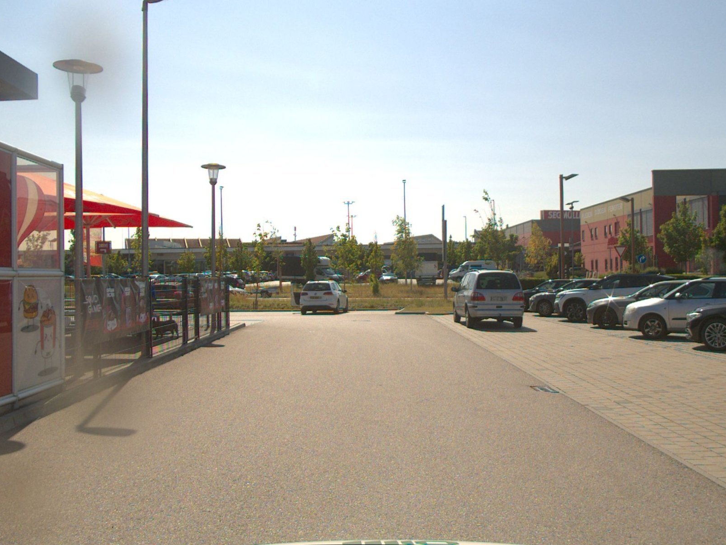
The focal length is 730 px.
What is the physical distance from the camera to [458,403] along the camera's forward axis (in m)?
8.79

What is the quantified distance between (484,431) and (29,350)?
187 inches

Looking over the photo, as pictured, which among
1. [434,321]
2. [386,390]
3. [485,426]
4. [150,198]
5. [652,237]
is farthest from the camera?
[652,237]

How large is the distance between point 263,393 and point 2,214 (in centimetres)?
370

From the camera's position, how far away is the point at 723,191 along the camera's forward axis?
7837cm

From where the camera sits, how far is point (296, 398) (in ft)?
29.4

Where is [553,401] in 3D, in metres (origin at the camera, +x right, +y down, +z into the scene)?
(2.38, 1.54, 9.15)

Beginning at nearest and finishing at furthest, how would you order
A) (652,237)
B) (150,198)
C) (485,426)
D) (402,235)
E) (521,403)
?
(485,426) < (521,403) < (150,198) < (402,235) < (652,237)

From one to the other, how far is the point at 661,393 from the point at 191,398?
20.1 feet

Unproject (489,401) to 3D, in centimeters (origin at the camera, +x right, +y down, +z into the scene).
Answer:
(156, 152, 904)

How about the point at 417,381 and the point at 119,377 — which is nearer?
the point at 119,377

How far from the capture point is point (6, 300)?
7.11m

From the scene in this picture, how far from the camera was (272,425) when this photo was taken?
729cm

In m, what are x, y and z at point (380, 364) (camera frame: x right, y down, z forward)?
(0.30, 1.51, 12.75)

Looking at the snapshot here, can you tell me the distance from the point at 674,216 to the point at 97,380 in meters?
70.6

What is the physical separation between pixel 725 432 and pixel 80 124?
340 inches

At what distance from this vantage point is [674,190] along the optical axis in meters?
78.4

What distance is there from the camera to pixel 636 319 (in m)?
18.8

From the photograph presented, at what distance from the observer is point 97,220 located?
55.7 feet

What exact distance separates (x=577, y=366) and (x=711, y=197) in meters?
74.3

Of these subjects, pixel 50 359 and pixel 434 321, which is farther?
pixel 434 321

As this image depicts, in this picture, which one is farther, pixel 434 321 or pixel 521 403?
pixel 434 321

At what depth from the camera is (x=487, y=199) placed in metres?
41.5
